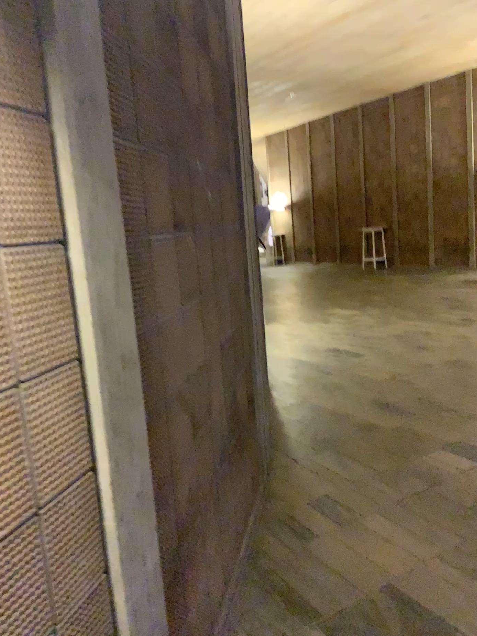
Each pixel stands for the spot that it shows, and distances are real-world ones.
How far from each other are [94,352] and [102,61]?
0.70 m

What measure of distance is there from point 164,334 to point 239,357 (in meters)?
1.19

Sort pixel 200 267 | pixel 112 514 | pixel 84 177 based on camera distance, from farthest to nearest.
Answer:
1. pixel 200 267
2. pixel 112 514
3. pixel 84 177

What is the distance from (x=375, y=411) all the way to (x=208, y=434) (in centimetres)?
238

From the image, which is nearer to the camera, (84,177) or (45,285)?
(45,285)

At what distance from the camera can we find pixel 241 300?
3.00 m

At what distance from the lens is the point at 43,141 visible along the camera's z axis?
1093 mm

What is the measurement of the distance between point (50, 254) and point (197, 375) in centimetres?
109

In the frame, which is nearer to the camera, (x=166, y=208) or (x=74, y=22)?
(x=74, y=22)

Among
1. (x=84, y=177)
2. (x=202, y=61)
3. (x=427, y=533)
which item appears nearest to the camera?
(x=84, y=177)

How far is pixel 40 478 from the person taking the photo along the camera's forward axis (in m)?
1.07

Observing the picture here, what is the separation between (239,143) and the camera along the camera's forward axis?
313 cm

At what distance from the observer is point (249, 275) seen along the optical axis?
124 inches

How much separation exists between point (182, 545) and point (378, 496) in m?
1.56

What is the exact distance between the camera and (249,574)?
2.46 meters

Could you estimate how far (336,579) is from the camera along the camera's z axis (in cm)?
239

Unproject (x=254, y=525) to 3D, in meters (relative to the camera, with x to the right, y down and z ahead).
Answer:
(0.08, 1.06, 2.82)

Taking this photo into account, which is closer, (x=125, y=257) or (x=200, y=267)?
(x=125, y=257)

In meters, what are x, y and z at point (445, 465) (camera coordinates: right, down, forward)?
(1.25, 0.89, 3.33)

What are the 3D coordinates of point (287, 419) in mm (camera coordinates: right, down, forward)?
(381, 782, 4237)

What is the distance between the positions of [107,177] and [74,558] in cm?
85

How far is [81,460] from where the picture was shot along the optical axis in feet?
3.91

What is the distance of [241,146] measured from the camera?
10.5 ft
